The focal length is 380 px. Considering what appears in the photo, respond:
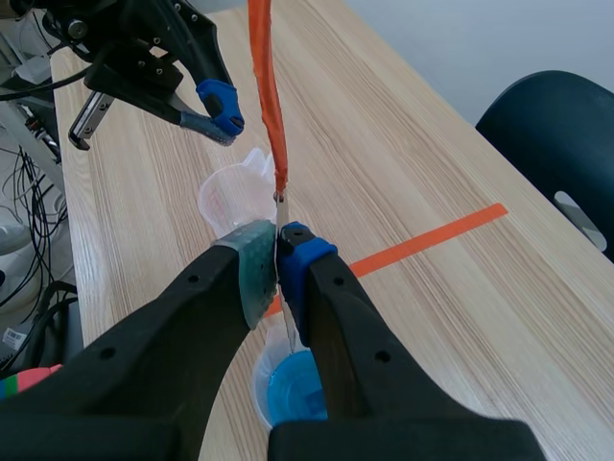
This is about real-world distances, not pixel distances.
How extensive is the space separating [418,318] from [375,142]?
27.5 cm

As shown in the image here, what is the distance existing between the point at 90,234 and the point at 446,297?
0.45 m

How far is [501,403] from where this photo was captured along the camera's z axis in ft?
1.21

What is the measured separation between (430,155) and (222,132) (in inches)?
16.16

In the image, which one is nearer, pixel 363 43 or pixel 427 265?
pixel 427 265

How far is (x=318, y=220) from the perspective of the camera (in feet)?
1.61

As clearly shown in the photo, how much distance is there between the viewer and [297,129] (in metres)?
0.59

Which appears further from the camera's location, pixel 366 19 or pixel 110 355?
pixel 366 19

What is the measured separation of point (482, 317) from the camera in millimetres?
417

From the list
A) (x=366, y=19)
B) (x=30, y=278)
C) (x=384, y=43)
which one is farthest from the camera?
(x=30, y=278)

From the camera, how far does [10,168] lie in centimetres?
143.7

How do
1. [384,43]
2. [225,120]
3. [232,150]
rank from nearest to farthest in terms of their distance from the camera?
[225,120] → [232,150] → [384,43]

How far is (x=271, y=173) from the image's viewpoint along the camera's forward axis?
436 millimetres

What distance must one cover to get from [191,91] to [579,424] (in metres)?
0.69

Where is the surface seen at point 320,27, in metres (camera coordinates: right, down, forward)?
(0.015, -0.402, 0.744)

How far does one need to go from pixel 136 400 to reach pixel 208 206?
14.48 inches

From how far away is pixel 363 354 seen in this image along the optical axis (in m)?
0.07

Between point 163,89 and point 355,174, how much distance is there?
1.080ft

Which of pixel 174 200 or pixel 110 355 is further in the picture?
pixel 174 200

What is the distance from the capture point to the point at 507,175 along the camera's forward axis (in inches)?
20.78

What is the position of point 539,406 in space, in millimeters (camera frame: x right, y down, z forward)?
(224, 176, 365)

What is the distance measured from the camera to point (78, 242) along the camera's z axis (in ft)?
1.57

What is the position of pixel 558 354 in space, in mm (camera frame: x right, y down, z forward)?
(260, 134, 392)
